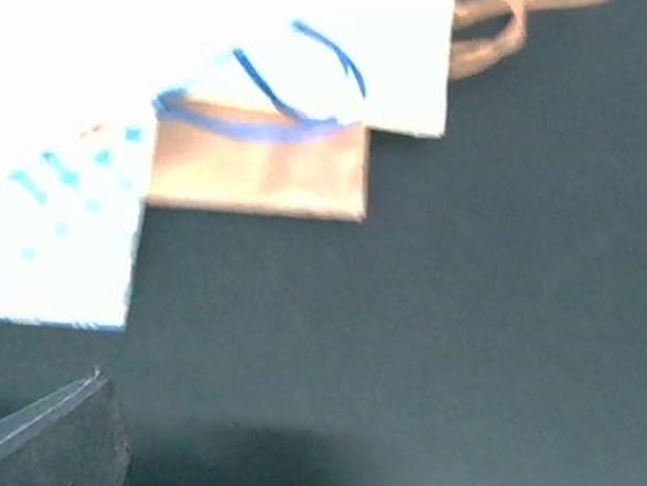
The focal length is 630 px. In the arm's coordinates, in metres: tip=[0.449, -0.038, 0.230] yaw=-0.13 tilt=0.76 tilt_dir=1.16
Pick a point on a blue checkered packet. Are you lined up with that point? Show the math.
Blue checkered packet: pixel (32, 248)
Going straight down, the gripper lands at: (298, 391)
Offset right in the image ≈ -0.121 m
Offset up in the image ≈ 0.061 m
Image right, in the arm's axes = (cos(yaw), sin(yaw)) = (cos(-0.13), sin(-0.13)) = (0.992, -0.130)
Image up, in the arm's axes = (-sin(yaw), cos(yaw)) = (0.130, 0.992)
Move = offset right × image right + offset up × image up = -0.121 × (0.992, -0.130) + 0.061 × (0.130, 0.992) = (-0.112, 0.076) m
Target = tip + move = (0.449, -0.038) + (-0.112, 0.076) = (0.337, 0.038) m
Distance to move = √((-0.112)² + 0.076²) = 0.135 m
Lined up (within 0.02 m)? 0.135 ≥ 0.02, so no
